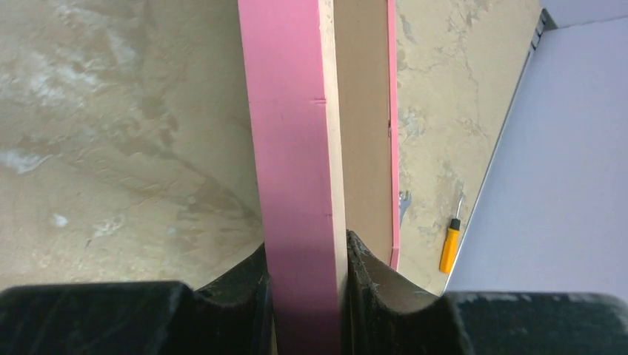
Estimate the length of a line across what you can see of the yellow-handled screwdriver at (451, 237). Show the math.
True span ~ 12.9 cm
Edge pixels: (444, 272), (462, 194)
Apparent span = sqrt((462 - 444)**2 + (272 - 194)**2) = 80 px
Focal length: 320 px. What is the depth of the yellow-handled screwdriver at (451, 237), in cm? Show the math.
Depth = focal length * true span / apparent span = 320 * 12.9 / 80 = 51.6 cm
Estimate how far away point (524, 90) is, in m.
0.639
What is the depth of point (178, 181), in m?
0.272
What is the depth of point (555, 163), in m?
0.547
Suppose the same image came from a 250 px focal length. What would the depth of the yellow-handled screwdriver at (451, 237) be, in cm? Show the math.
Depth = focal length * true span / apparent span = 250 * 12.9 / 80 = 40.3 cm
